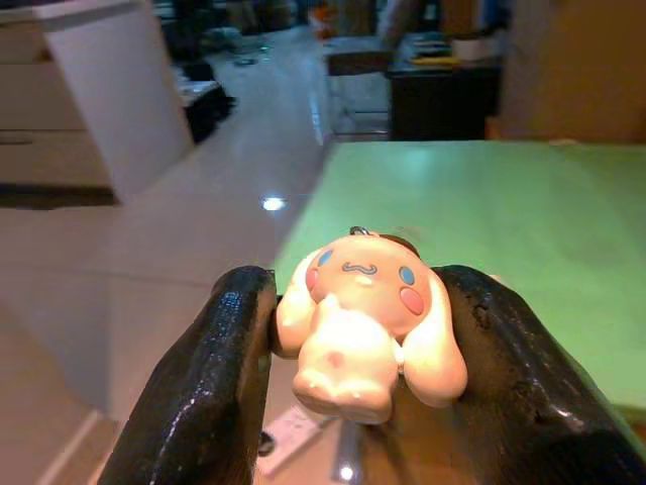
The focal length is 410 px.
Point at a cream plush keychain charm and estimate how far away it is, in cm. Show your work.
Pixel: (364, 312)
Opposite edges: (339, 238), (386, 420)
Size in pixels = √((386 − 339)² + (420 − 238)²) = 188 px
Actual size ≈ 4.0 cm
Depth = focal length × actual size ÷ size in pixels = 410 × 4.0 ÷ 188 = 8.7 cm
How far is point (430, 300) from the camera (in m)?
0.086
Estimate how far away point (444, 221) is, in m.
0.460
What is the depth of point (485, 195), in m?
0.500
